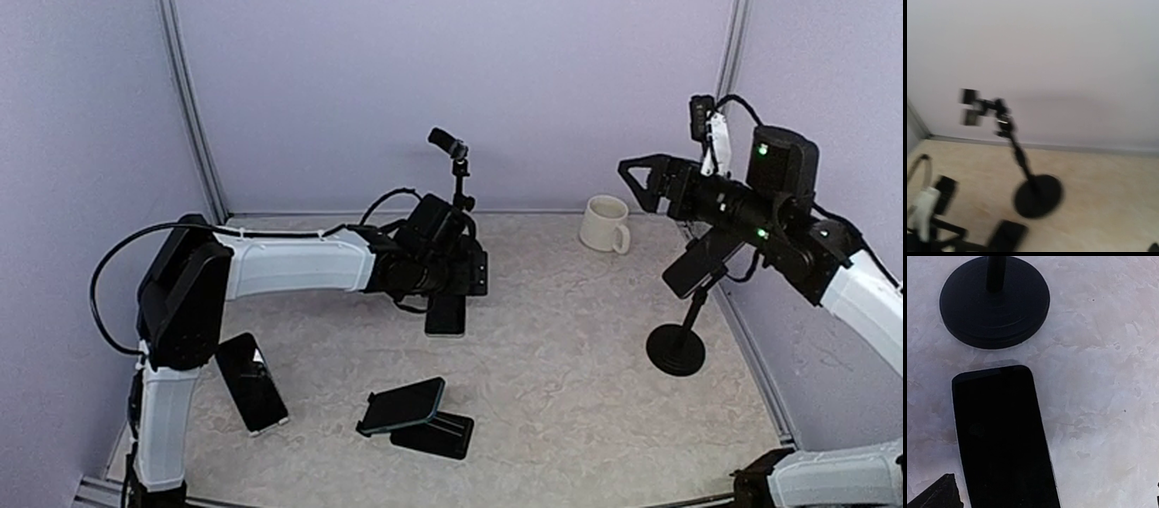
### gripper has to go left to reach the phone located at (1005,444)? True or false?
true

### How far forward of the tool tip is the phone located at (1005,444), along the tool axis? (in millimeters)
72

